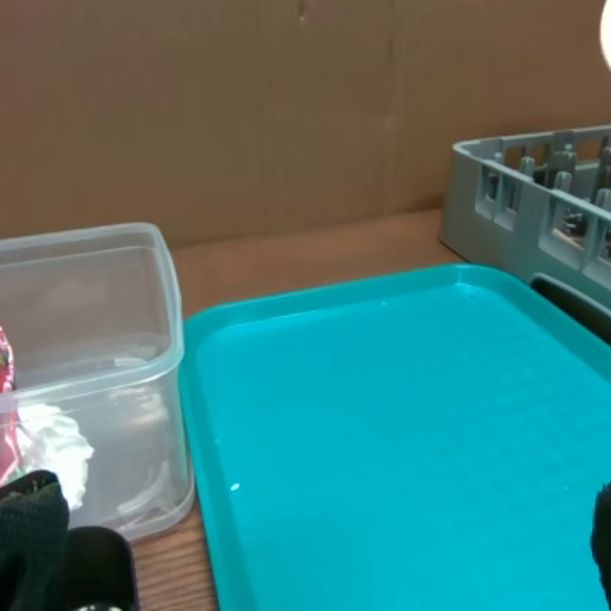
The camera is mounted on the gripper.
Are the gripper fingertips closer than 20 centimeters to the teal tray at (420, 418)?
no
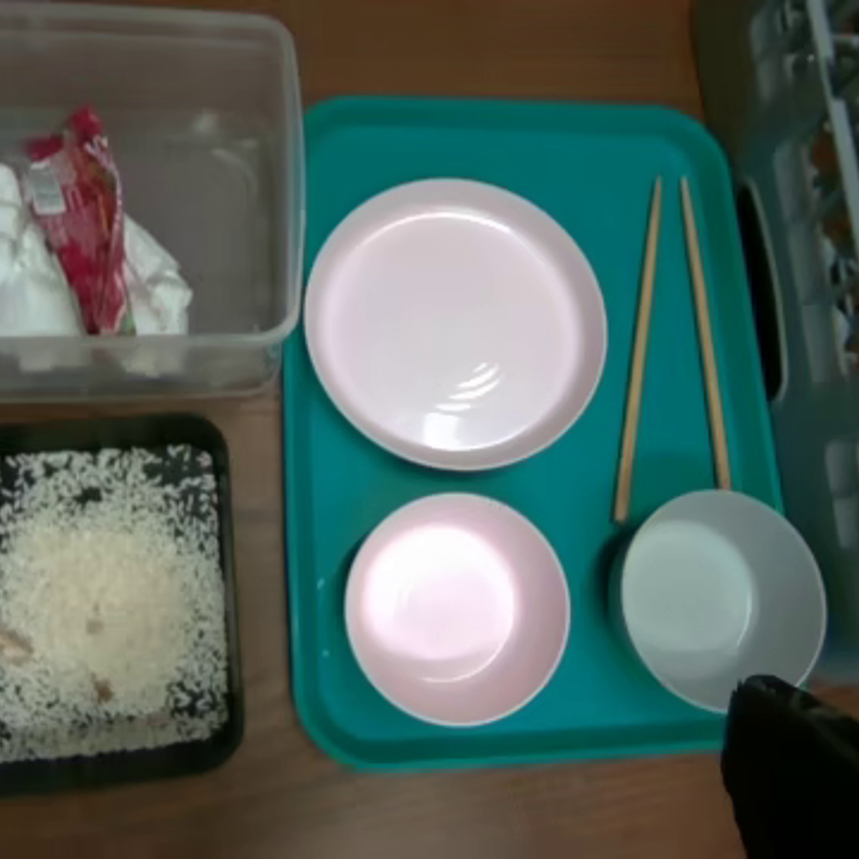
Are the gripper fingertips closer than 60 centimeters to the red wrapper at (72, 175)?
yes
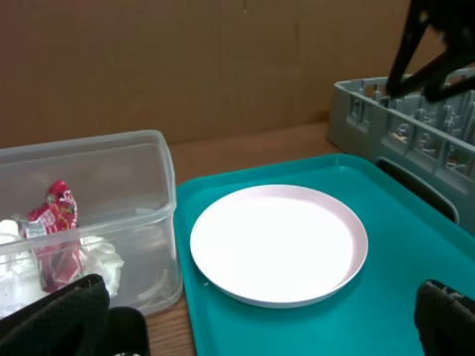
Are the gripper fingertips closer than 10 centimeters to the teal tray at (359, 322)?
no
